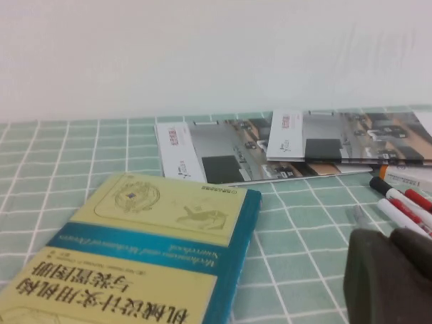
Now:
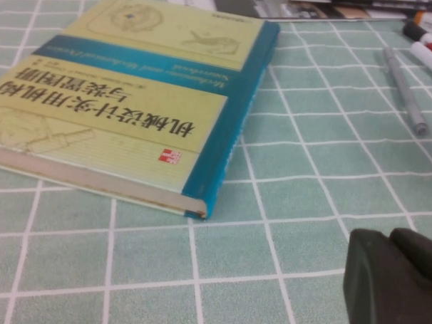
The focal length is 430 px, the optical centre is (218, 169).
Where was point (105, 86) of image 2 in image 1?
[109, 276]
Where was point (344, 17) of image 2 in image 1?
[317, 174]
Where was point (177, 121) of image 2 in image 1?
[173, 309]
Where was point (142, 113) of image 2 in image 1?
[142, 303]
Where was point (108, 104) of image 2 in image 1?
[113, 295]
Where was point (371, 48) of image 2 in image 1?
[342, 204]
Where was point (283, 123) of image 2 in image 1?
[268, 294]
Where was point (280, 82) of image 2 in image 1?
[264, 248]
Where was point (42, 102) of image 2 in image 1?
[55, 299]
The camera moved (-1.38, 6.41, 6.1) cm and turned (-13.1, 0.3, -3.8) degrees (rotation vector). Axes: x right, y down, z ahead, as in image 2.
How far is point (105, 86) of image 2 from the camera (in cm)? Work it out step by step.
Same point in image 1: (109, 276)
Lens distortion: small
With the camera's turn undone = (109, 276) rotated by (13.1, -0.3, 3.8) degrees = (106, 168)
Shift in y = 168 - 86 = 82 px
Pixels from centre = 168 - 169 = -1 px
Depth = (focal length * move down - pixels from centre * move ahead) / shift = (430 * 6.41 - (-1) * 6.1) / 82 = (2756.3 - (-6.1)) / 82 = 2762.4 / 82 = 33.7 cm
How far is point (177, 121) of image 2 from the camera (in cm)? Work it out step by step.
Same point in image 1: (173, 309)
Lens distortion: small
With the camera's turn undone = (173, 309) rotated by (13.1, -0.3, 3.8) degrees = (167, 203)
Shift in y = 203 - 121 = 82 px
Pixels from centre = 203 - 169 = 34 px
Depth = (focal length * move down - pixels from centre * move ahead) / shift = (430 * 6.41 - 34 * 6.1) / 82 = (2756.3 - 207.4) / 82 = 2548.9 / 82 = 31.1 cm
